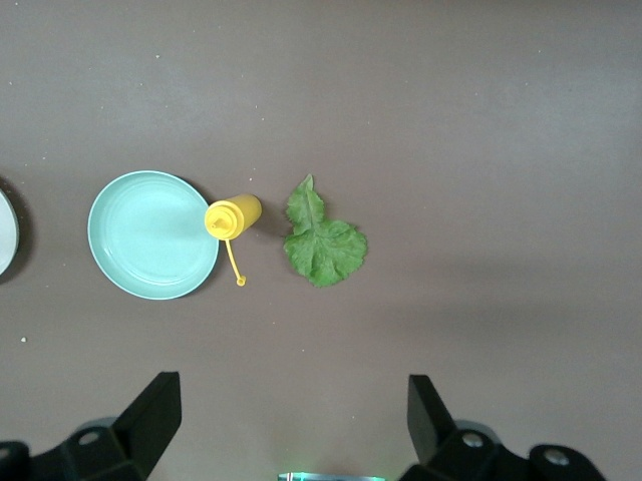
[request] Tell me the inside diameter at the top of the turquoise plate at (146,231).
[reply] 18.2 centimetres
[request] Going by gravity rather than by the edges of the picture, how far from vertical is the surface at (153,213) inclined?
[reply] 89 degrees
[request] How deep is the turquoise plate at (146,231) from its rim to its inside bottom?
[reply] 1.8 centimetres
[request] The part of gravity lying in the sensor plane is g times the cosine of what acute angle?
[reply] 78 degrees
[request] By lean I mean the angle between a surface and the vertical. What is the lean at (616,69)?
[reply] 90 degrees
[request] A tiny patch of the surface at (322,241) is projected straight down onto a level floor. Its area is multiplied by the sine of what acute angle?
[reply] 85 degrees
